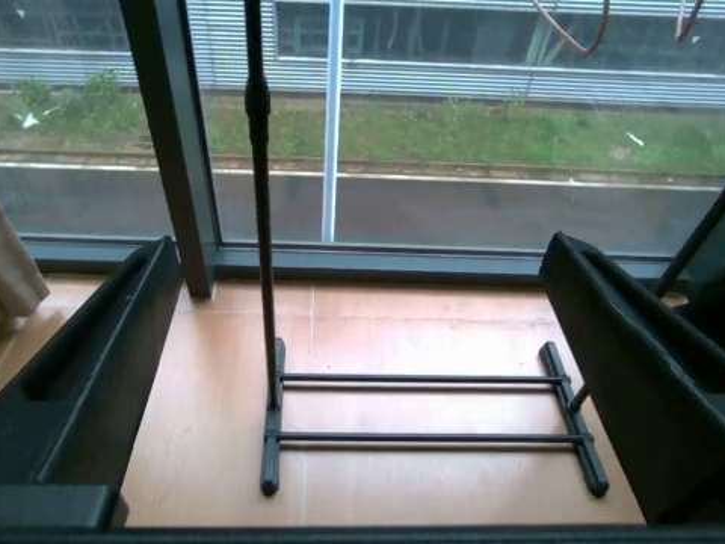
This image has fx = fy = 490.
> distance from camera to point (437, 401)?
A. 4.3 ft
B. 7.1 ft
A.
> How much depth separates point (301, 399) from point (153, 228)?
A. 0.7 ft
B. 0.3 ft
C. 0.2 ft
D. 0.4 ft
A.
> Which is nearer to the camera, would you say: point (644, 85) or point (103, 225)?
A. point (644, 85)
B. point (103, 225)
A.
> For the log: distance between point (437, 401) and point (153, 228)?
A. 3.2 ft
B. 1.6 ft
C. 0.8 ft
A.
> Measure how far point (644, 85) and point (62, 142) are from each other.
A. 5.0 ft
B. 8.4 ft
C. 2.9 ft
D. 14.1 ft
A.
